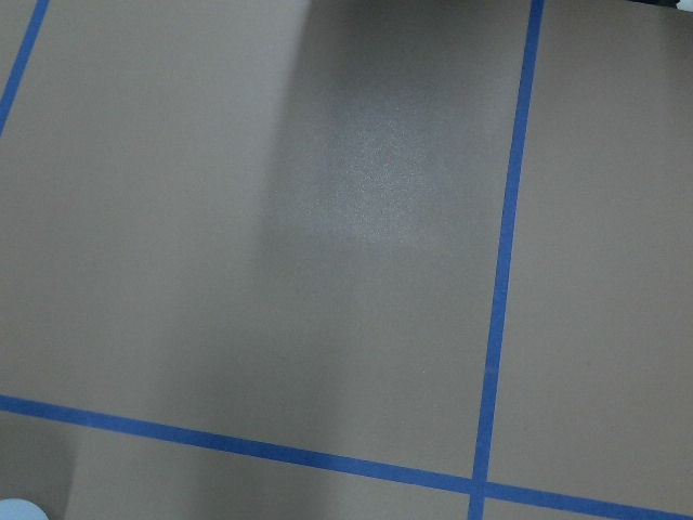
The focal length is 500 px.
depth at the surface at [413, 390] (cm): 34.9
measured distance the surface at [33, 311] to the surface at [413, 390] (cm): 27.5
the surface at [114, 198] camera range (cm): 37.3
the surface at [7, 301] distance from viewpoint (cm): 35.5
sensor-to-surface at [374, 69] distance (cm): 40.0
